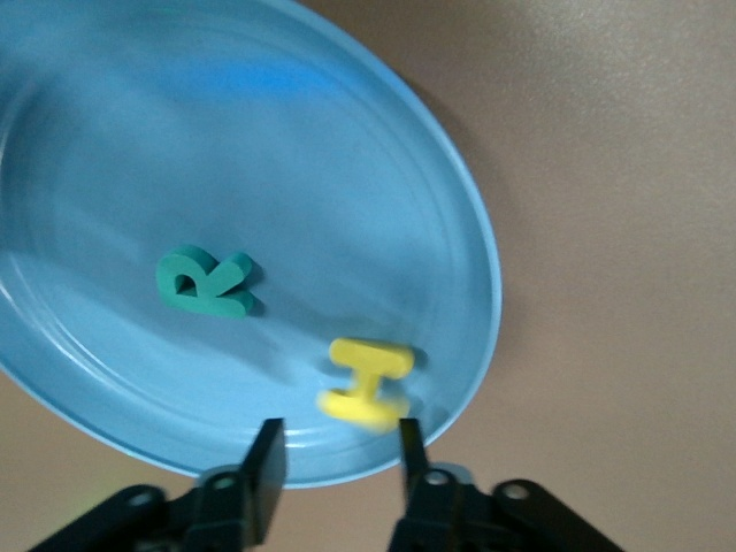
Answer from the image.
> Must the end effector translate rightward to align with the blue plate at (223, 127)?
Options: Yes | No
No
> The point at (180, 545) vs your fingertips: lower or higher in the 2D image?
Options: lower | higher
lower
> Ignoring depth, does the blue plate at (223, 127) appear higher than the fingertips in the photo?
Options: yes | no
yes
